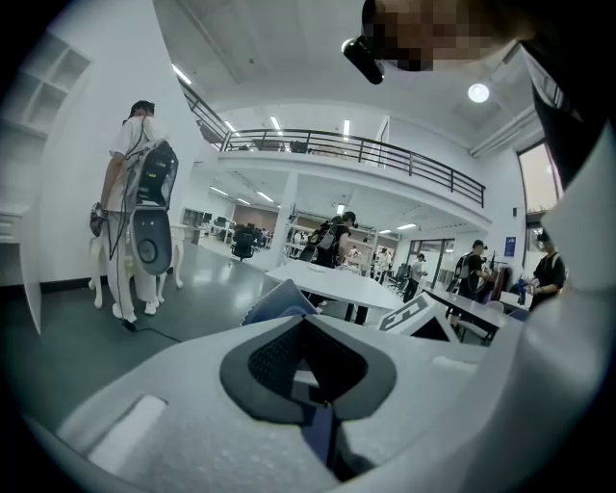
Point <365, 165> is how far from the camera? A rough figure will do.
274 cm
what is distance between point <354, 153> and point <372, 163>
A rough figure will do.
48 cm
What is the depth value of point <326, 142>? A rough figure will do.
325 cm
